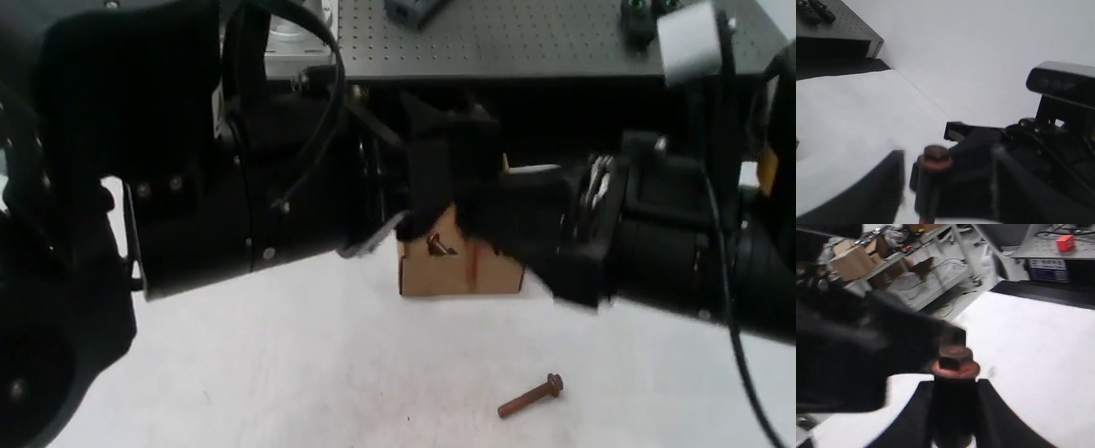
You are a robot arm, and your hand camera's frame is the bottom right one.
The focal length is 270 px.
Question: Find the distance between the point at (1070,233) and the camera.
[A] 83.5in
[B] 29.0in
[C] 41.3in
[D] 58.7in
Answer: B

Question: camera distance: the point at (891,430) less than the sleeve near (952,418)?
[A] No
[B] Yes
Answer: B

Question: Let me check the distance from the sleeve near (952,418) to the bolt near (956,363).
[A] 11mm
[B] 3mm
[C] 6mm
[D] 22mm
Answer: D

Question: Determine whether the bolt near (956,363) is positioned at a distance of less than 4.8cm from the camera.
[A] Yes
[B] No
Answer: B

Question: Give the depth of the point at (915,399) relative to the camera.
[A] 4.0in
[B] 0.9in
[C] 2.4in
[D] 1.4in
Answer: A

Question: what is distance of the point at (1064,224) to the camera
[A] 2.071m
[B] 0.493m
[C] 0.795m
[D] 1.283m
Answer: C

